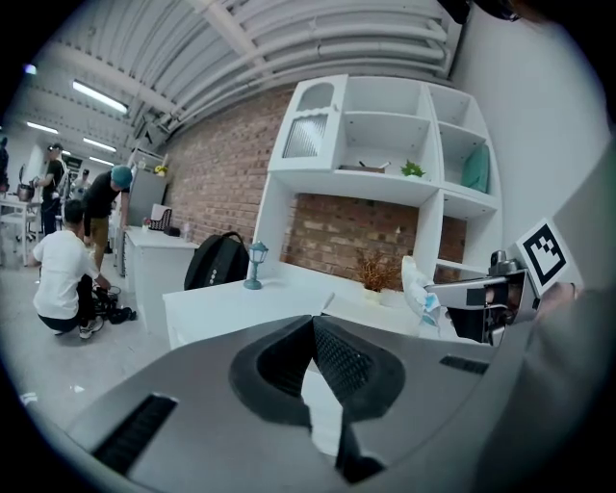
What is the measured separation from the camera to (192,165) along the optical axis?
54.45 inches

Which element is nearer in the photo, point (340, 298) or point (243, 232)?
point (340, 298)

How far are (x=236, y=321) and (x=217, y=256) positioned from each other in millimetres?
518

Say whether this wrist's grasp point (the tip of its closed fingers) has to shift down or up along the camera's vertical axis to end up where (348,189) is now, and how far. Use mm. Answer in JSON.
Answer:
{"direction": "up", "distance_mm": 308}

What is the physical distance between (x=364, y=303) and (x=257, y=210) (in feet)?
2.999

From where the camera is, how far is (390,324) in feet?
0.988

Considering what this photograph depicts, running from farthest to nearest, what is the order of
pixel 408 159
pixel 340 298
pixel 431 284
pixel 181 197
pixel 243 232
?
pixel 181 197 > pixel 243 232 > pixel 408 159 > pixel 340 298 > pixel 431 284

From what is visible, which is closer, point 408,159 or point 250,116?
point 408,159

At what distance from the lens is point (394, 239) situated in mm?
707

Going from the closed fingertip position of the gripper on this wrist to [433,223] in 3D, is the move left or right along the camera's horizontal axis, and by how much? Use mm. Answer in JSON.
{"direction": "right", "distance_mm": 434}

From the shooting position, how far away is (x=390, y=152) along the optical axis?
0.662m

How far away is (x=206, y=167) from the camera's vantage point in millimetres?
1262

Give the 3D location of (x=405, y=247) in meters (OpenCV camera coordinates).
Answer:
(0.504, 0.020, 0.685)

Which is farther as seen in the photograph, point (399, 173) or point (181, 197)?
point (181, 197)

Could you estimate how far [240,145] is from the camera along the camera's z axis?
3.653 feet

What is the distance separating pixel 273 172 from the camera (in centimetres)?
61.1

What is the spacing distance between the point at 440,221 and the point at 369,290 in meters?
0.368

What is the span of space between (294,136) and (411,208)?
2.281 feet

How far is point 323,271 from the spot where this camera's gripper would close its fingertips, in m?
0.717

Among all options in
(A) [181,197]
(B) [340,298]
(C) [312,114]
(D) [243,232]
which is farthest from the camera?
(A) [181,197]

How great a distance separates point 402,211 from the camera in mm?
695

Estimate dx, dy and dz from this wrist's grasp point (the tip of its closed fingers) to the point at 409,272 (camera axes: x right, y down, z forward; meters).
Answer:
(0.131, -0.014, 0.068)

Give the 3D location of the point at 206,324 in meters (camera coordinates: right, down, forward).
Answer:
(-0.234, 0.183, 0.263)

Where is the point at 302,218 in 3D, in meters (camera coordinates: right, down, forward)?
(-0.043, -0.158, 0.872)

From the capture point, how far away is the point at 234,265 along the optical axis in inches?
26.01

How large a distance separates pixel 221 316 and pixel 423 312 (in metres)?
0.412

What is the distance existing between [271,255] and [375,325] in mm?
597
